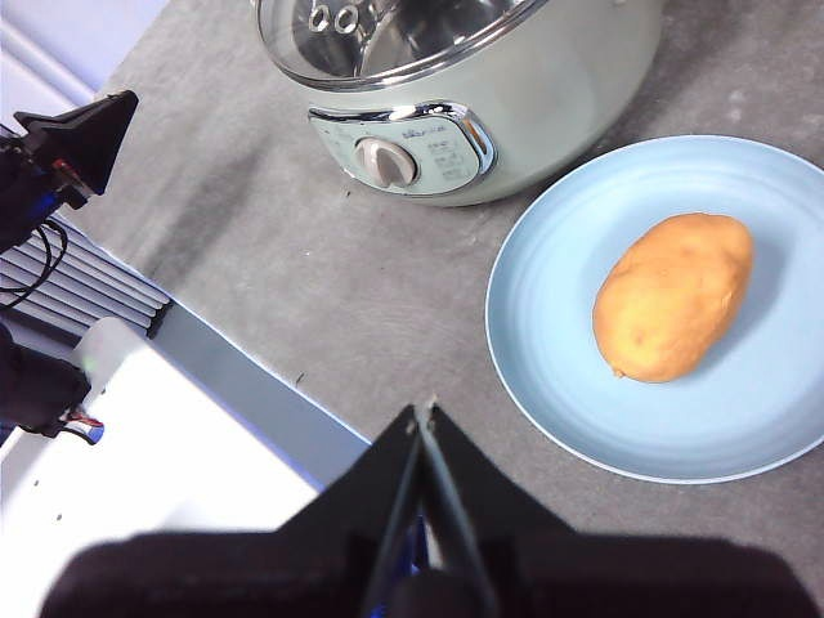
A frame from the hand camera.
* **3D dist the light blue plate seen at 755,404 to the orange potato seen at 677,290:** 7 cm
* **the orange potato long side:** 9 cm
